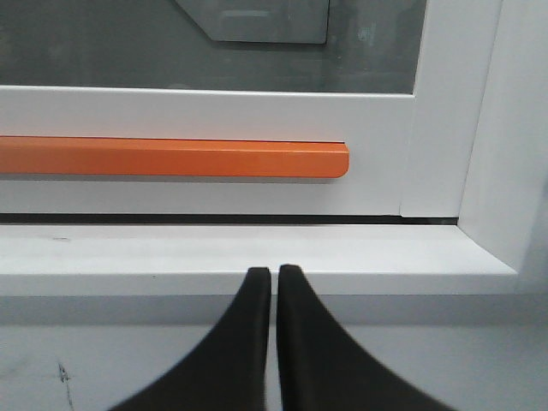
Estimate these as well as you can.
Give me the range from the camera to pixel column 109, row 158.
30.7 cm
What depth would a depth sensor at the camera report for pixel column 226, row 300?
32.1 cm
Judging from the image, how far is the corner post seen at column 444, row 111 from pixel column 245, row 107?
15.4 cm
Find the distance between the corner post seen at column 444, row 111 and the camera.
32.5 cm
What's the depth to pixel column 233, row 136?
33.0 cm
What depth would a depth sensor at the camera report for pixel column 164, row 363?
34.8 cm
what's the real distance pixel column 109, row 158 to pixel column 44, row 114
6.1 cm
